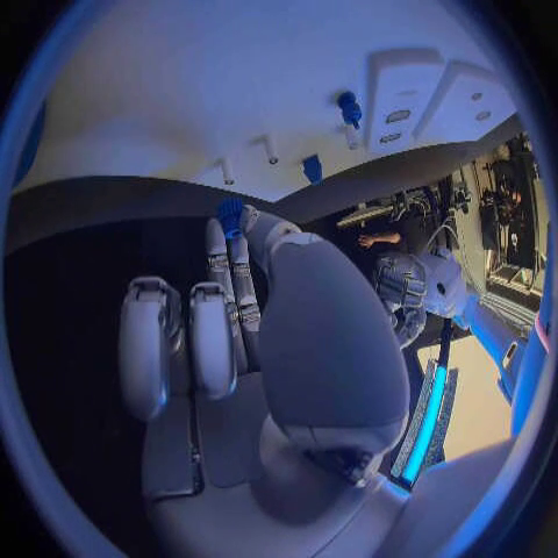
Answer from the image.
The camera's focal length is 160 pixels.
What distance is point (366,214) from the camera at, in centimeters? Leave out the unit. 132.1
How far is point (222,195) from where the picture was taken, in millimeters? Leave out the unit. 194
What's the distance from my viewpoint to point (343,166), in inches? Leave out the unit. 7.7
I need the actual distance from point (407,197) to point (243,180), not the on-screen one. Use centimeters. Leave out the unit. 133.1
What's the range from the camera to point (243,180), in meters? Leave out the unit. 0.168
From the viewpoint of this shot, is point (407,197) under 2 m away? Yes
